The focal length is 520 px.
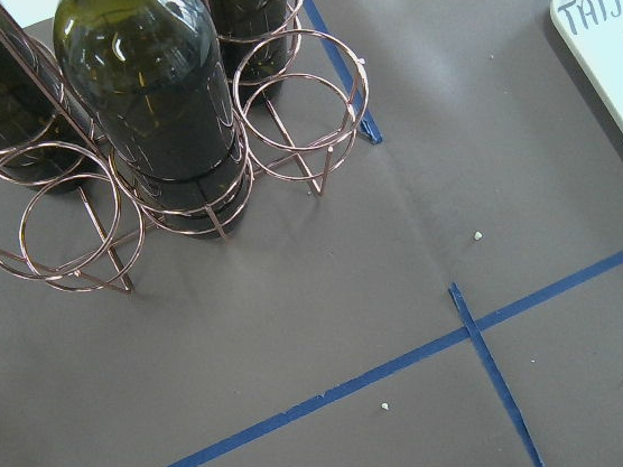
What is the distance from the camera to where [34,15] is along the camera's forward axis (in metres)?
0.464

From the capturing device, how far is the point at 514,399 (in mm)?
418

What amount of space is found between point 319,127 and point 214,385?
0.235 metres

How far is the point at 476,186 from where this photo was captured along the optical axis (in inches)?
18.01

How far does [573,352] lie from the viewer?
0.430 m

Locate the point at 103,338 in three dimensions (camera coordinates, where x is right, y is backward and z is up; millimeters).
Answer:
(-164, -406, -83)

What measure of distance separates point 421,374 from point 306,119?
237 millimetres

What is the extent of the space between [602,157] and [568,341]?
0.551 feet

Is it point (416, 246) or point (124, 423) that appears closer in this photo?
point (124, 423)

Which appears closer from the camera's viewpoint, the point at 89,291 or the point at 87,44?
the point at 87,44

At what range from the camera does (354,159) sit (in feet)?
1.494

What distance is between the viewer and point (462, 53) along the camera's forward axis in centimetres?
48.6

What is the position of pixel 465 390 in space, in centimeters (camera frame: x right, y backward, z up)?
(12.3, -41.7, -12.6)

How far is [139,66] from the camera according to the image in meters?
0.225

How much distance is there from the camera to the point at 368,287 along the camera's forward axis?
0.430 metres

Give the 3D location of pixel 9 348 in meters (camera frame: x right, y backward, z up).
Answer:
(-0.236, -0.399, -0.090)

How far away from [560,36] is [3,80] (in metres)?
0.466

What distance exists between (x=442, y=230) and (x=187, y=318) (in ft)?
0.735

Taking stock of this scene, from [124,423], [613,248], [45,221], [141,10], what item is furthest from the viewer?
[613,248]

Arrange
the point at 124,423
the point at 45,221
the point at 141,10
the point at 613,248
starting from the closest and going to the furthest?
the point at 141,10 < the point at 124,423 < the point at 45,221 < the point at 613,248

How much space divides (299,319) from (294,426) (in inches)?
3.25

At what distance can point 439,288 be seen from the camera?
0.434m

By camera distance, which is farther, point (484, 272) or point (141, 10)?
point (484, 272)
